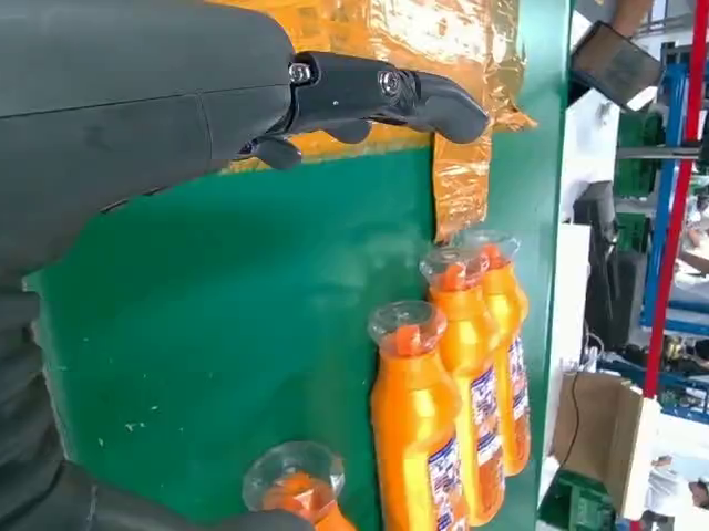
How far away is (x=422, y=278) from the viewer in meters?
0.453

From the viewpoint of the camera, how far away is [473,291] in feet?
1.427

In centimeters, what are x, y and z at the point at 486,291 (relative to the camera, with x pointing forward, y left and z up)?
(47.6, -13.3, -2.6)

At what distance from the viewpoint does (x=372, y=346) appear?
1.296 feet

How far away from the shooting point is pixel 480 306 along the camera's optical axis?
44.1 centimetres

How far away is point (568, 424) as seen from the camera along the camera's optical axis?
1.063 metres

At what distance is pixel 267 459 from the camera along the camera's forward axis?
304mm

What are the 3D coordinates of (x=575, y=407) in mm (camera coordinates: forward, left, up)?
(1063, -503, -324)

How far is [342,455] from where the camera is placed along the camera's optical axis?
1.234 feet

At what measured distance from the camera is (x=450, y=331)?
17.03 inches

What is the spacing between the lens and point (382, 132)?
37.0 cm

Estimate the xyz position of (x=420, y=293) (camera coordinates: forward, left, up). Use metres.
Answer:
(0.453, -0.063, -0.027)
